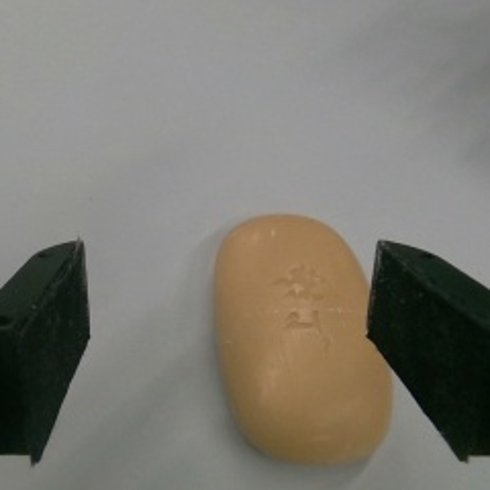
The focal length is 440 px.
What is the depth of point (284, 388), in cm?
13.4
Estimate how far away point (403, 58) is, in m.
0.274
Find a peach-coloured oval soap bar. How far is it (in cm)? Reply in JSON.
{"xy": [307, 370], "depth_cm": 13.6}
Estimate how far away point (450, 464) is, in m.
0.144
